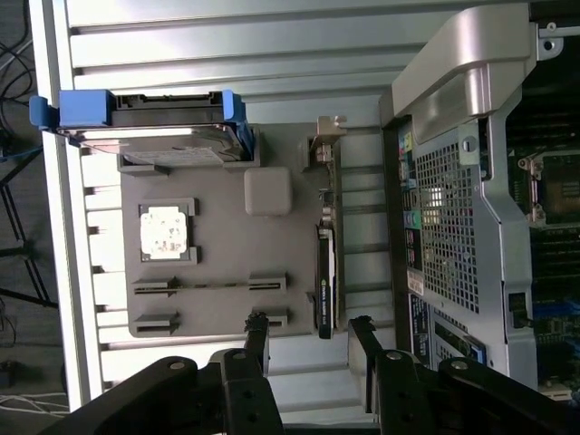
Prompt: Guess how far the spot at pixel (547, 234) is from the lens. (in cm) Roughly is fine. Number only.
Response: 34

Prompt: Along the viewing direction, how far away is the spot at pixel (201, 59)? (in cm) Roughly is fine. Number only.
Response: 36

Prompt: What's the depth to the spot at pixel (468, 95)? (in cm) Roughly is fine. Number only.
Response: 20

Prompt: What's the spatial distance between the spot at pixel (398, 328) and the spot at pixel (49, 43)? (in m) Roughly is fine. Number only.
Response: 0.45

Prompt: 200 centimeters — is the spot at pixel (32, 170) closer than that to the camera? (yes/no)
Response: Yes

